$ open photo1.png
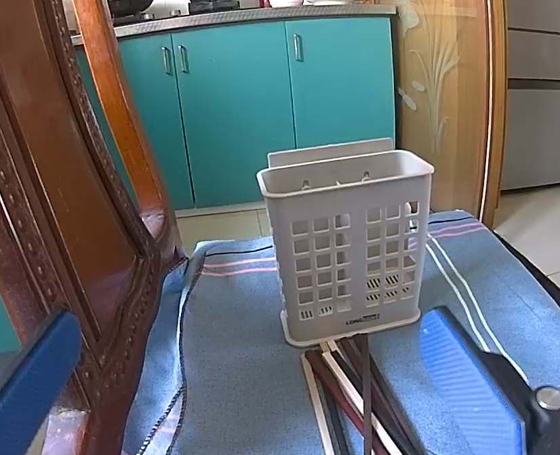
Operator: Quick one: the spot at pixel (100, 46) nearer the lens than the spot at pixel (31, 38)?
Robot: no
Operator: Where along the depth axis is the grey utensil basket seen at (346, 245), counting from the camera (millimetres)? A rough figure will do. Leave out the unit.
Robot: 351
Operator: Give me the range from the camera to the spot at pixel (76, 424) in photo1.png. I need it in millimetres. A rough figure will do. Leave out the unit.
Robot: 199
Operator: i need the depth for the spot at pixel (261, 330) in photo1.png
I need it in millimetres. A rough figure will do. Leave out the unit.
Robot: 409
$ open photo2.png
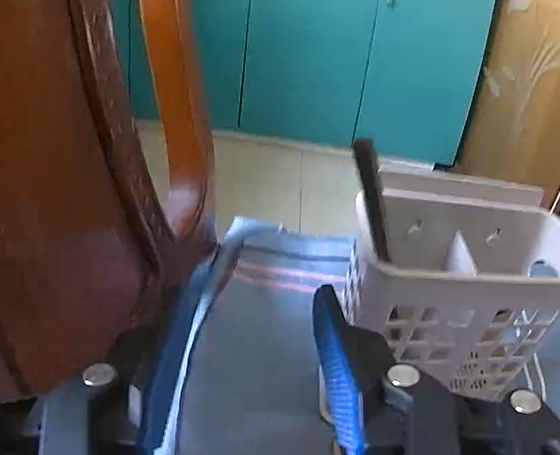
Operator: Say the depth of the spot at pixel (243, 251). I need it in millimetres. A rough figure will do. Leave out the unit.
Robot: 398
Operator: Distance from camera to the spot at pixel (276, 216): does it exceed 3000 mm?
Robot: no
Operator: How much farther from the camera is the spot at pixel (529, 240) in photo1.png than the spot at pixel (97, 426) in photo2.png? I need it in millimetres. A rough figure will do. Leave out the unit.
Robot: 1290
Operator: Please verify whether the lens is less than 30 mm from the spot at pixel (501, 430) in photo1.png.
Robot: no
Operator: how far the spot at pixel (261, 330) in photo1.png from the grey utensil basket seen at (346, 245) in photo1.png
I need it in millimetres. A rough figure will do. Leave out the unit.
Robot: 128
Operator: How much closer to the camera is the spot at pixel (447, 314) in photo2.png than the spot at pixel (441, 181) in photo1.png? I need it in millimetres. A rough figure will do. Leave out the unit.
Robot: 1167
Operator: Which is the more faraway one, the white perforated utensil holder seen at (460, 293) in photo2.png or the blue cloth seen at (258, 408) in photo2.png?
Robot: blue cloth
